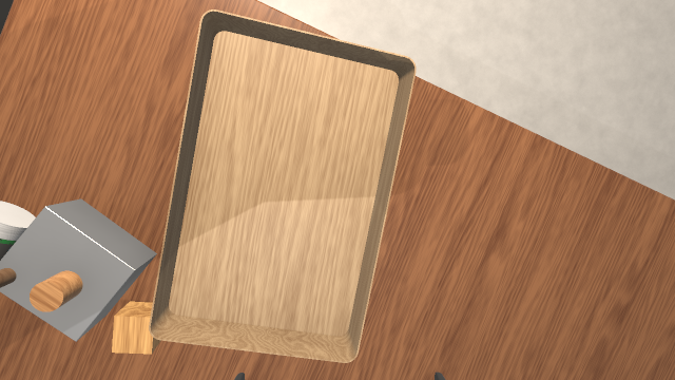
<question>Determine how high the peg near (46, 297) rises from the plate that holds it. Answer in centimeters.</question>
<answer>3.1 centimeters</answer>
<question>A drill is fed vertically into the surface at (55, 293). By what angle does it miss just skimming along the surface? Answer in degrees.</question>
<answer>89 degrees</answer>
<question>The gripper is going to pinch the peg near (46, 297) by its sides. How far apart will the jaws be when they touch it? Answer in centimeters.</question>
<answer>2.6 centimeters</answer>
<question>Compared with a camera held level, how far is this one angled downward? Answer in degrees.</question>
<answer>81 degrees</answer>
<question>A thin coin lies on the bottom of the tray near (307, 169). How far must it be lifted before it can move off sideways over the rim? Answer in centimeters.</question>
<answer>5.6 centimeters</answer>
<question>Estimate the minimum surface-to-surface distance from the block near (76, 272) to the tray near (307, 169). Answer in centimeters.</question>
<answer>1.9 centimeters</answer>
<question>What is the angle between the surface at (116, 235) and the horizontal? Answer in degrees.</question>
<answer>90 degrees</answer>
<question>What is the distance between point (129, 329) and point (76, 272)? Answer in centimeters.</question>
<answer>7.8 centimeters</answer>
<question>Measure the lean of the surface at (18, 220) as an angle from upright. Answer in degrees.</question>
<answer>0 degrees</answer>
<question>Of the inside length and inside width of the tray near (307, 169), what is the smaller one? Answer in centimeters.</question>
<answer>20.6 centimeters</answer>
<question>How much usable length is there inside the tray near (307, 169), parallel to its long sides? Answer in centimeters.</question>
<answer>31.4 centimeters</answer>
